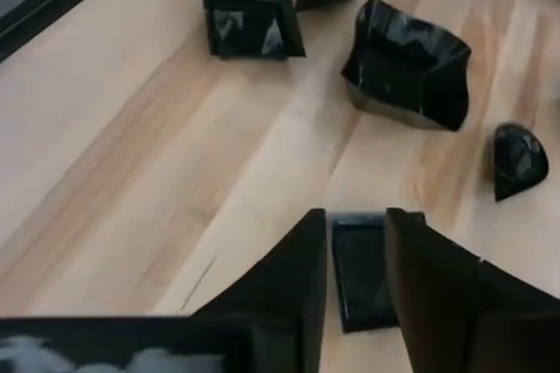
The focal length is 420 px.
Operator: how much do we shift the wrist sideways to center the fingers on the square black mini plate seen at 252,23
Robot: Left: 2.3 inches.
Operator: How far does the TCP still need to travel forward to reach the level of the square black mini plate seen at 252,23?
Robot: 7.5 inches.
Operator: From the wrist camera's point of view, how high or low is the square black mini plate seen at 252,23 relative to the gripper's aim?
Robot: Up: 1.8 inches.
